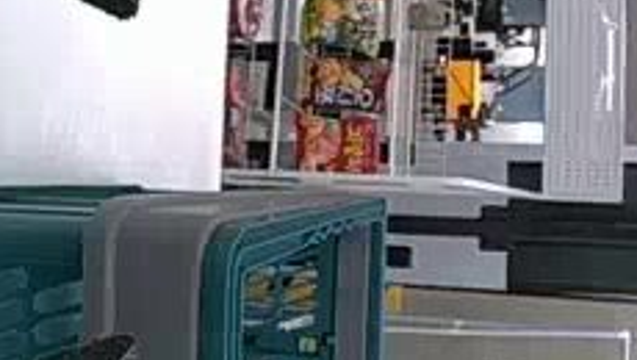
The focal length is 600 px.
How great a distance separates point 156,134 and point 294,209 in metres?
0.334

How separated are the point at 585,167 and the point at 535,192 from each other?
13.7 cm

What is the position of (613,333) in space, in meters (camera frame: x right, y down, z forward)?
(0.958, 0.501, 1.857)

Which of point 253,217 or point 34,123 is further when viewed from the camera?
point 34,123

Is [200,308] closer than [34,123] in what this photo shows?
Yes

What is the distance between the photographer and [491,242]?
4.736 feet

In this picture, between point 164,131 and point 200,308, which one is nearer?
point 200,308

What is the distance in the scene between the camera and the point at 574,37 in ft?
4.731

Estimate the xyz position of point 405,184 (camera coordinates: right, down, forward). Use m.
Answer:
(0.191, 0.009, 1.288)

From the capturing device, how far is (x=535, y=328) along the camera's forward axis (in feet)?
7.005

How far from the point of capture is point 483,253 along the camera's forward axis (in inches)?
87.10

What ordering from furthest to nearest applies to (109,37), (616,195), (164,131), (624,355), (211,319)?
1. (624,355)
2. (616,195)
3. (164,131)
4. (109,37)
5. (211,319)

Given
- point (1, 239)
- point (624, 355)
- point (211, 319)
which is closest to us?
point (211, 319)

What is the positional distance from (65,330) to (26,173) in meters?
0.233

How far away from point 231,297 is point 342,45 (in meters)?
1.406

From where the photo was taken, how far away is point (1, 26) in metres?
0.431

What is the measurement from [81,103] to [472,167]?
1.788m

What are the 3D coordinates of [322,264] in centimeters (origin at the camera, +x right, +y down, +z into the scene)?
(0.5, 7.1, 50.7)

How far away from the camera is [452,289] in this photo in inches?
87.74

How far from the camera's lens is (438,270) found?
88.94 inches

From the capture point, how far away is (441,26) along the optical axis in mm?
1490

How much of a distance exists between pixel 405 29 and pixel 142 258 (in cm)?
130.5

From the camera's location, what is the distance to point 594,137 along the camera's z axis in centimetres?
141.4
